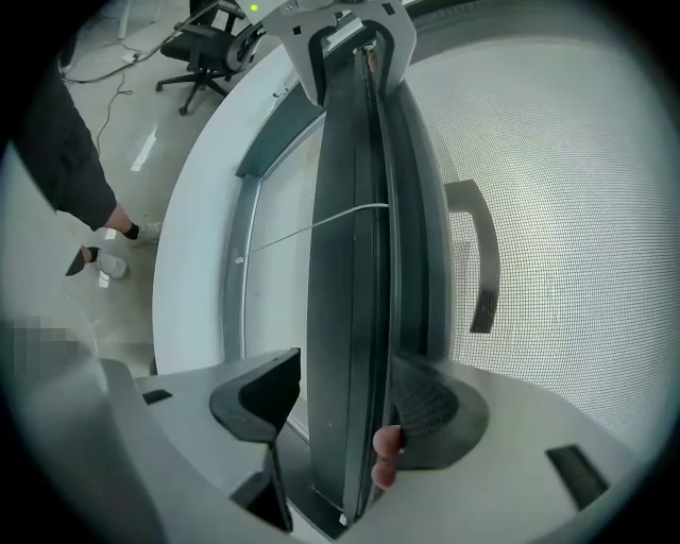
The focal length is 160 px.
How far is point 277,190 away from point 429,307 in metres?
0.619

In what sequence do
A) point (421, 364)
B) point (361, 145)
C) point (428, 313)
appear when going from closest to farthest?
1. point (421, 364)
2. point (428, 313)
3. point (361, 145)

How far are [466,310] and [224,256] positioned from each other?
0.794 meters

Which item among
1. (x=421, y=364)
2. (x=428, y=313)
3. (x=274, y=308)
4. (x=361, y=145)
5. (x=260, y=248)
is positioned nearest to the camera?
(x=421, y=364)

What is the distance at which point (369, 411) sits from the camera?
9.7 centimetres

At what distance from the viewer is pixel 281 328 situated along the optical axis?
0.441 metres

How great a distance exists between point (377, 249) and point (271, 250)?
19.25 inches

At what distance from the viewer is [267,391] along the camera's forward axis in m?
0.068

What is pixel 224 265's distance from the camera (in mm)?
601

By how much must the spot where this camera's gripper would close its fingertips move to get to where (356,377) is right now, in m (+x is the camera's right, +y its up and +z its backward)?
(0.017, -0.027, -0.005)

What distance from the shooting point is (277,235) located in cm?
48.9

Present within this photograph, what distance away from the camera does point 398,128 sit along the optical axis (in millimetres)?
112

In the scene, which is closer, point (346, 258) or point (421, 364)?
point (421, 364)

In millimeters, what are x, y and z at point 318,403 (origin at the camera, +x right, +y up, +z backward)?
(-28, -145, -150)

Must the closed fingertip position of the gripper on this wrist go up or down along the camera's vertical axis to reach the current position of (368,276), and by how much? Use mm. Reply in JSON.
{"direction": "up", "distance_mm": 51}

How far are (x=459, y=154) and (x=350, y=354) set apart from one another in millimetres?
232

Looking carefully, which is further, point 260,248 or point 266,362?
point 260,248

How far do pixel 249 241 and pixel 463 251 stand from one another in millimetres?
764

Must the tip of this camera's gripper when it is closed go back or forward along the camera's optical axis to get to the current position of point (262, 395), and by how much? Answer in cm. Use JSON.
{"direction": "back", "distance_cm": 4.3}

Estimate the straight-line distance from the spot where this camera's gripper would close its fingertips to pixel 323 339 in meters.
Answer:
0.043

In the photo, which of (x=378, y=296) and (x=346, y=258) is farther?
(x=346, y=258)

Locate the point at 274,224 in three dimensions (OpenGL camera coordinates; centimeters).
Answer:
(-23.7, 16.9, -51.5)

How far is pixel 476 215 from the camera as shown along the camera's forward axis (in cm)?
10.2

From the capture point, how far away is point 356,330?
119 millimetres

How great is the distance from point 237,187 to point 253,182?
8.0 centimetres

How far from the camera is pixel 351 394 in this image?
122 millimetres

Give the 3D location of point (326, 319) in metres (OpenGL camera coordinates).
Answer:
(-0.016, -0.043, -0.147)
